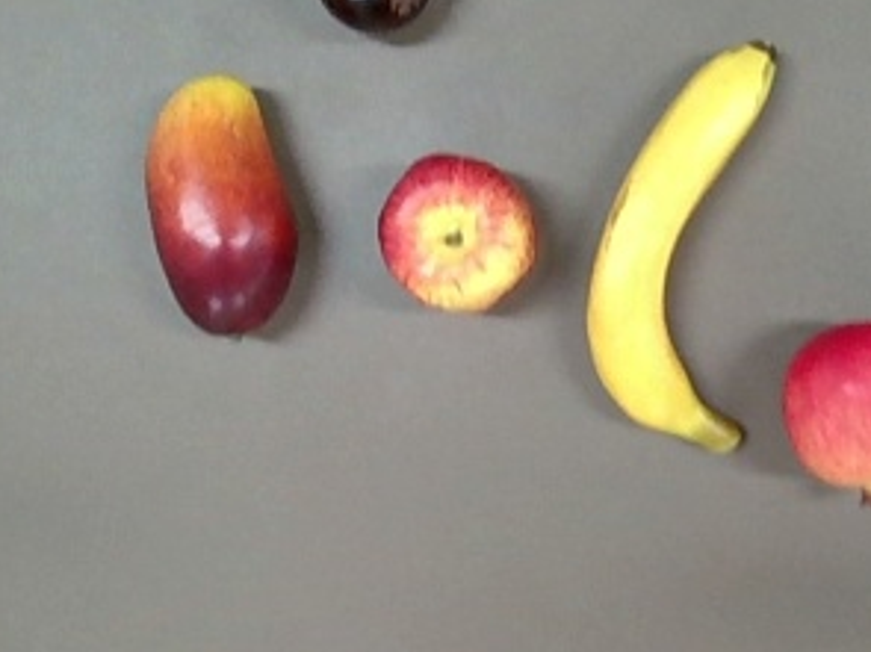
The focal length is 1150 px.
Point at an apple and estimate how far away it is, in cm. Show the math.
Pixel: (459, 237)
Endpoints: (401, 177), (512, 287)
Apparent size = √((512 - 401)² + (287 - 177)²) = 156 px
Real size ≈ 7.0 cm
Distance from the camera = focal length · real size / apparent size = 1150 · 7.0 / 156 = 51.6 cm
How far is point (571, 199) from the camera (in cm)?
56.7
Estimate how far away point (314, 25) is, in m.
0.562
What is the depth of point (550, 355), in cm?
58.3
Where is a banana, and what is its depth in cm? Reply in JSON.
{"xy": [715, 110], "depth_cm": 52.1}
